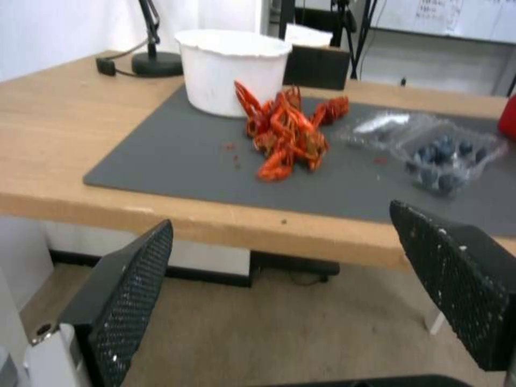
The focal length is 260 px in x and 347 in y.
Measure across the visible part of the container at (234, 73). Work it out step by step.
Actual size ≈ 18.3 cm
Edges: (183, 71), (283, 76)
Apparent size = √((283 − 183)² + (76 − 71)²) = 100 px
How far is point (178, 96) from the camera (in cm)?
55.2
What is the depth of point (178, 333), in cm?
101.6
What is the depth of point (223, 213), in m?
0.28
